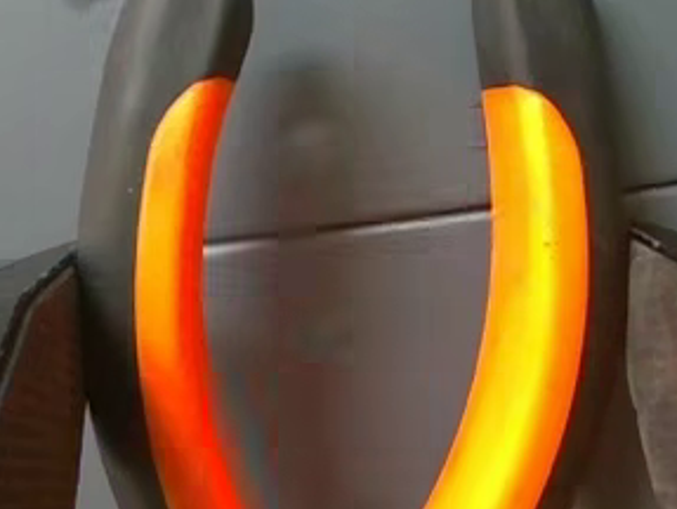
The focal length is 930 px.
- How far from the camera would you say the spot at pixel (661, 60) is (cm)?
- about 11 centimeters
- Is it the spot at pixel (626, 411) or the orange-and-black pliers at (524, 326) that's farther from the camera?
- the spot at pixel (626, 411)
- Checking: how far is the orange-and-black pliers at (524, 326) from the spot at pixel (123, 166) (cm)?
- about 4 centimeters
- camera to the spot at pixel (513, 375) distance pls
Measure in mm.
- about 92 millimeters
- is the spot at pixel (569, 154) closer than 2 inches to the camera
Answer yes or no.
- no
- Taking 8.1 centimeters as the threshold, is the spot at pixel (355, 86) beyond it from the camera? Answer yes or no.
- yes
